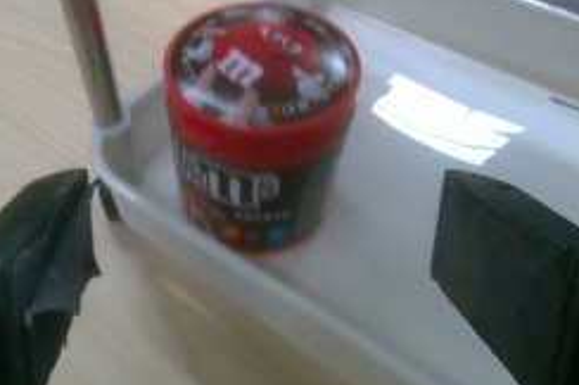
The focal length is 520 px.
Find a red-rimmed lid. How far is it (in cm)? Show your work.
Pixel: (262, 60)
Endpoints: (167, 84), (357, 84)
Apparent size = 357 − 167 = 190 px
True size ≈ 6.5 cm
Depth = focal length × true size ÷ apparent size = 520 × 6.5 ÷ 190 = 17.8 cm
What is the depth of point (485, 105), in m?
0.276
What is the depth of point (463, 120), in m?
0.271
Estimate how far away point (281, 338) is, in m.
0.224
